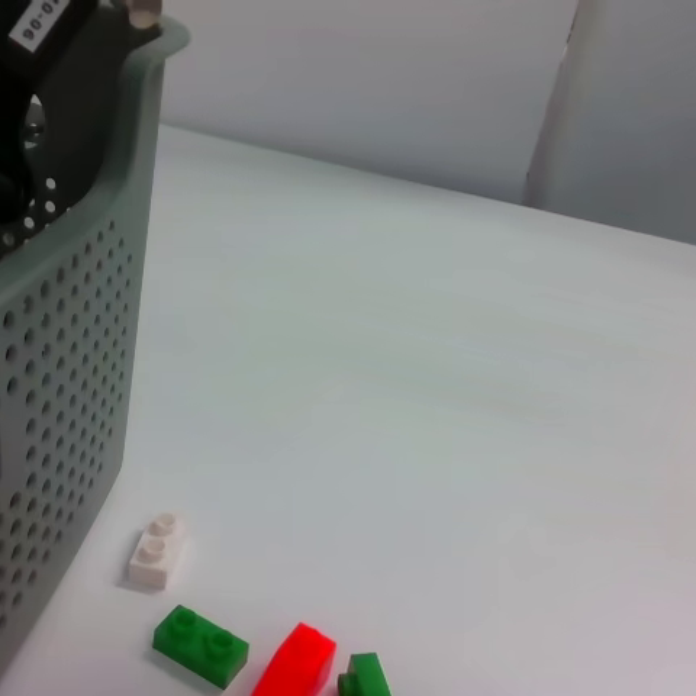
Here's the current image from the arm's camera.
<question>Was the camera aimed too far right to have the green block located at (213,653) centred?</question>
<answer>yes</answer>
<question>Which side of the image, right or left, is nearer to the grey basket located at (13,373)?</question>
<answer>left</answer>
